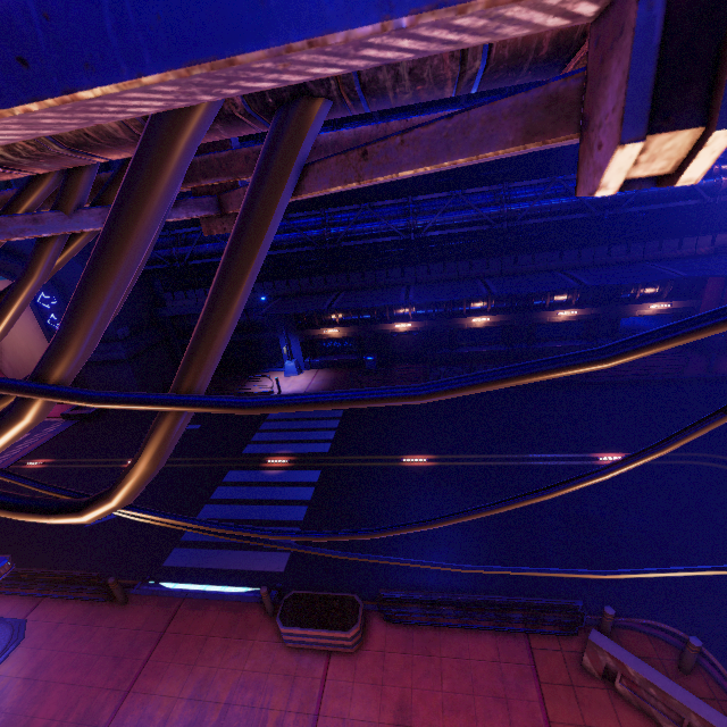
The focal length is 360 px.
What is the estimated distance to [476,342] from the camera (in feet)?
81.9

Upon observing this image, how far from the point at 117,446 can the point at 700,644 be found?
24.8 metres

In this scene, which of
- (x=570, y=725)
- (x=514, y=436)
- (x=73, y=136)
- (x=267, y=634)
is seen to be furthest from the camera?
(x=514, y=436)

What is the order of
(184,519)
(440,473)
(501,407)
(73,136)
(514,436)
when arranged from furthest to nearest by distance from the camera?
(501,407) → (514,436) → (440,473) → (184,519) → (73,136)

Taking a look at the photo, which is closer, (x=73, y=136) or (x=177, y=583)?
(x=73, y=136)

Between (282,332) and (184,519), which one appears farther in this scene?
(282,332)

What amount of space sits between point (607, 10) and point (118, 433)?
87.8 ft

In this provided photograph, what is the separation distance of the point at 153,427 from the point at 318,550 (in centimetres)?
169

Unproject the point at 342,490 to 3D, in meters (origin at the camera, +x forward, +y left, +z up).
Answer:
(15.16, 0.88, -5.28)

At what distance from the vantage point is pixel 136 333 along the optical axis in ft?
82.5

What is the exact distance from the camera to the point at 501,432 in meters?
17.4

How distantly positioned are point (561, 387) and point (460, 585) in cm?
1364

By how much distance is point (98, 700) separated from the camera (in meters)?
9.13

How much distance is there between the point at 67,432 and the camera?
23047mm

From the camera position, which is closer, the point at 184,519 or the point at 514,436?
the point at 184,519

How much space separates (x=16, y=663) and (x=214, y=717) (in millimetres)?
6458

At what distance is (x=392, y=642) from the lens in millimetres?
9492

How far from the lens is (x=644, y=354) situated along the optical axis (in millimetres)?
1475

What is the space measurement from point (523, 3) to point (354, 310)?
79.6 ft

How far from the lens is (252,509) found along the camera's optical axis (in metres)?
14.8

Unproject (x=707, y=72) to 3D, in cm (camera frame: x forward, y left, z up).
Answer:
(65, -61, 52)

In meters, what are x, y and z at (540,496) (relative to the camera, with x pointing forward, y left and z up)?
(2.43, -1.18, -0.89)

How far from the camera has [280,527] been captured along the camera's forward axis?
13742mm
